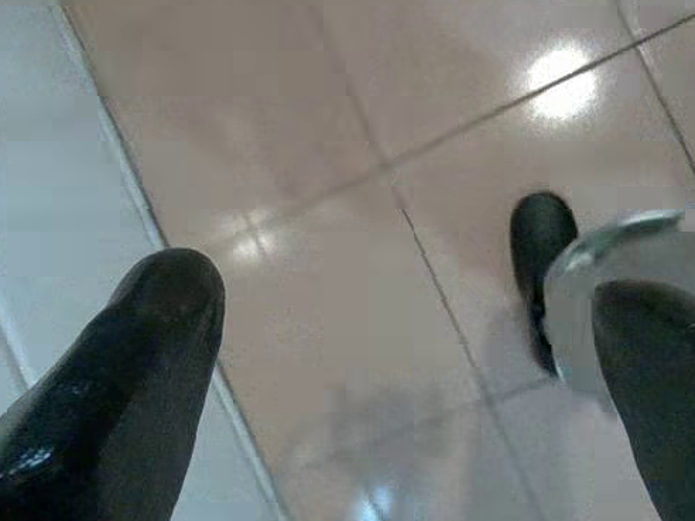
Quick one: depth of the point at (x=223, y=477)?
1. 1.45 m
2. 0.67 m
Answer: 2.
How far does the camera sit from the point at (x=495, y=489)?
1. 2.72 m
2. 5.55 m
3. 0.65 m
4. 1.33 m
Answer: 3.
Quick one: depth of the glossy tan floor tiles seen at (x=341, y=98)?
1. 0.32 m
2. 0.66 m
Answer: 2.
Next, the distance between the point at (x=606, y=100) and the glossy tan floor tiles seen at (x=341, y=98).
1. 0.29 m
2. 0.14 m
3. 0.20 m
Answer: 1.
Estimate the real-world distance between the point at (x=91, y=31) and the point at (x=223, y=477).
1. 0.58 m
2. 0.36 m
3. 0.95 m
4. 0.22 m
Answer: 1.
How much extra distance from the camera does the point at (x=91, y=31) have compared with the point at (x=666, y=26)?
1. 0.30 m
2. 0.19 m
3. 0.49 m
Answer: 2.
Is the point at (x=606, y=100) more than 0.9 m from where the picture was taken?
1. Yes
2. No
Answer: 2.
